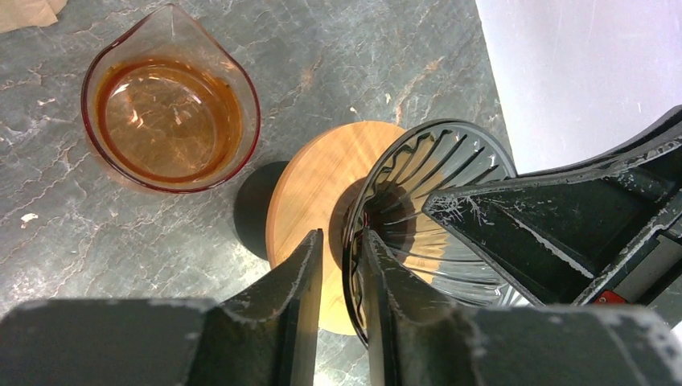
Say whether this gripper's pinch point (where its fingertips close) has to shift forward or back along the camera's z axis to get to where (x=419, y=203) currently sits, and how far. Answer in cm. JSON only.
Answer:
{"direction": "forward", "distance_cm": 5.3}

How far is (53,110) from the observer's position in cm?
22.7

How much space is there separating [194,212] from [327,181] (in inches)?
6.04

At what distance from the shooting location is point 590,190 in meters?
0.138

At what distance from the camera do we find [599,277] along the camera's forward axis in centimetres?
13.3

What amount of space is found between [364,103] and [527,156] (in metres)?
0.296

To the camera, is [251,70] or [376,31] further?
[376,31]

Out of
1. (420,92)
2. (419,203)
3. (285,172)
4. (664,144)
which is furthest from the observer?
(420,92)

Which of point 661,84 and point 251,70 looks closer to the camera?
point 251,70

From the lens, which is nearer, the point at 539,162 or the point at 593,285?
the point at 593,285

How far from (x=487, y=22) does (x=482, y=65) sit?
0.057 m

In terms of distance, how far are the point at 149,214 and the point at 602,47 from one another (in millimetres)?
506

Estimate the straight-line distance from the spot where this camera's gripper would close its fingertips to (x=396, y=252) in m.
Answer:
0.068

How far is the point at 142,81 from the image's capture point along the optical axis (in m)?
0.253

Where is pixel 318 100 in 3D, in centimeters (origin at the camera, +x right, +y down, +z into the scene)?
(-2.7, -8.8, 32.9)

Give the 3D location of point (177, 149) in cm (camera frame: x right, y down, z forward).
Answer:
(-13.1, -3.5, 26.8)

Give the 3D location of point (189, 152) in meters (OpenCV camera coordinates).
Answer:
(-0.124, -0.033, 0.272)

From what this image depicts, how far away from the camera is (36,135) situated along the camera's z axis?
22.3 cm

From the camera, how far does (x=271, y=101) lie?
1.000 feet

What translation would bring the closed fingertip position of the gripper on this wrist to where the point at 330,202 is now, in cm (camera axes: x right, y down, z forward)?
(-0.6, -1.4, 2.8)

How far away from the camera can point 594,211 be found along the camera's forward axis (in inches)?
5.42

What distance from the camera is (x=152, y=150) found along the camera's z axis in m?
0.259

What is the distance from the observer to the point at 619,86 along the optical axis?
0.407 metres

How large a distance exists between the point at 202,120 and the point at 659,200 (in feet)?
0.918

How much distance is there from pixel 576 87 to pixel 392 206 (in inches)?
15.36

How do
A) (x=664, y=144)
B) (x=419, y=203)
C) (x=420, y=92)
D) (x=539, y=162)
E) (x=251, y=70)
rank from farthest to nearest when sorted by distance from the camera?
(x=539, y=162)
(x=420, y=92)
(x=251, y=70)
(x=419, y=203)
(x=664, y=144)

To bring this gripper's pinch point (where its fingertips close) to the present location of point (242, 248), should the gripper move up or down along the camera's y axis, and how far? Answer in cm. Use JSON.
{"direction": "down", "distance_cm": 2.9}
